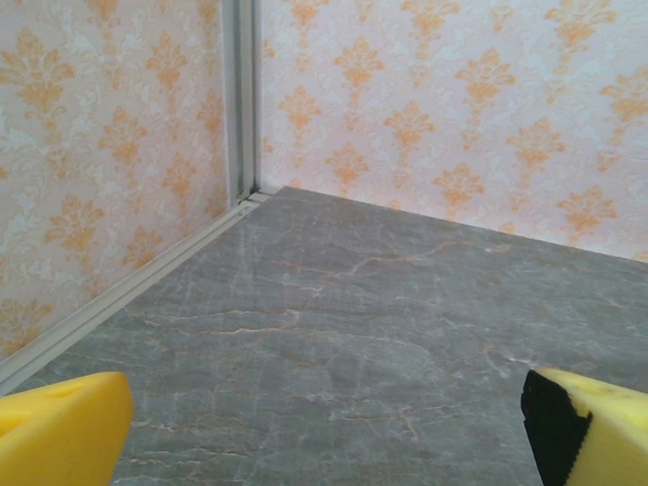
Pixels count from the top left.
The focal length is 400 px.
Estimate the real-world distance between the surface at <551, 320> and the surface at <486, 350>. Measure in inches. Roughly is fine. 3 inches
What's the z-distance of the surface at <260, 429> from the camera? Measure in inches. Roughly is fine. 9 inches
What's the range from the camera to the surface at <551, 320>? Measure in inches. Roughly is fine. 13 inches
Distance of the surface at <533, 24> relative to the surface at <260, 429>? Measure in inches. Roughly is fine. 17 inches
What's the distance to the surface at <533, 24> from the camera position? Measure in inches. Roughly is fine. 16 inches
Determine whether the surface at <371, 39> is positioned at a distance of less than 8 inches from the camera. Yes or no? no
Report the depth value at the surface at <603, 197>. Measure in inches. Roughly is fine. 17 inches
